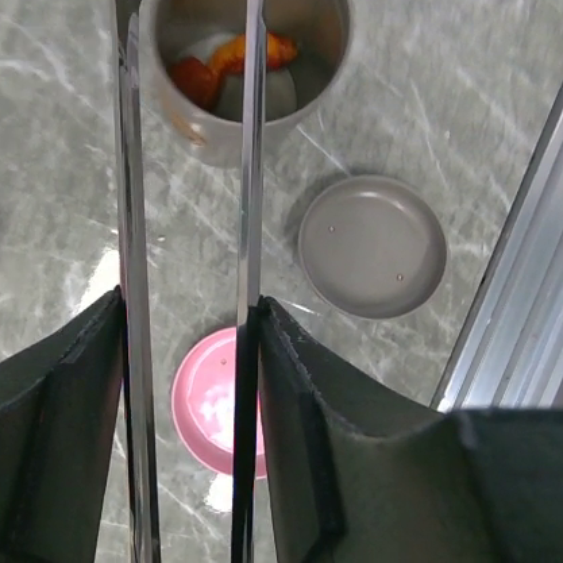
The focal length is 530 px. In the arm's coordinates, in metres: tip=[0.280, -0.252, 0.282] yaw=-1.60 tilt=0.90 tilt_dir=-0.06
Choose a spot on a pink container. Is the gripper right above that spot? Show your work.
Pink container: at (204, 388)
Where the gripper would land: (193, 271)
Gap right in the image ≈ 0.010 m
Gap up in the image ≈ -0.091 m
Image right, in the arm's axes = (cos(yaw), sin(yaw)) = (cos(-1.60), sin(-1.60)) = (-0.029, -1.000)
Image up, in the arm's axes = (-sin(yaw), cos(yaw)) = (1.000, -0.029)
Move = gap right · image right + gap up · image up = 0.010 · (-0.029, -1.000) + (-0.091) · (1.000, -0.029) = (-0.091, -0.007) m
New position = tip + move = (0.280, -0.252) + (-0.091, -0.007) = (0.189, -0.259) m
Length of the move = √((-0.091)² + (-0.007)²) = 0.091 m
Lined up (within 0.02 m)? 0.091 ≥ 0.02, so no
